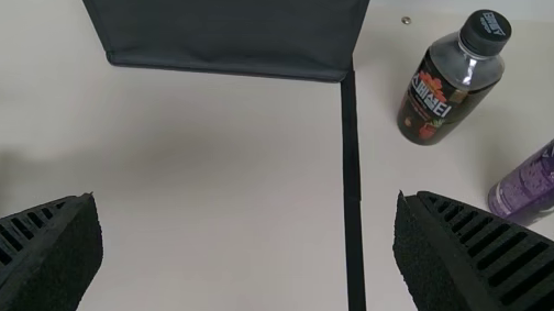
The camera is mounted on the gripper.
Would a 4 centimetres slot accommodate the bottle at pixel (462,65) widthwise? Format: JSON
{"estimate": false}
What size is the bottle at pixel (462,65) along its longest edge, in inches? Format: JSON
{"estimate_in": 6.5}
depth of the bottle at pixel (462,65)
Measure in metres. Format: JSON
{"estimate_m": 0.401}
